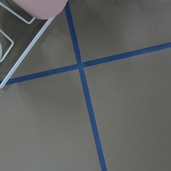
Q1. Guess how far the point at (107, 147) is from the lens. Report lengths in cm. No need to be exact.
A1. 38 centimeters.

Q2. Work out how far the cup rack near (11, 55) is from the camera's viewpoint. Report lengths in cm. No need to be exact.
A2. 39 centimeters.

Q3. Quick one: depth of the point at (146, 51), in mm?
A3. 378 millimeters.

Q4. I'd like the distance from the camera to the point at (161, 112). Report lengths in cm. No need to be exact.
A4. 37 centimeters.

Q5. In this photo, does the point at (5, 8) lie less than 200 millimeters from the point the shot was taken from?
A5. No.

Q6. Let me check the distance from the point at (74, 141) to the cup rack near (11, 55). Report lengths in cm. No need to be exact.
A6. 20 centimeters.

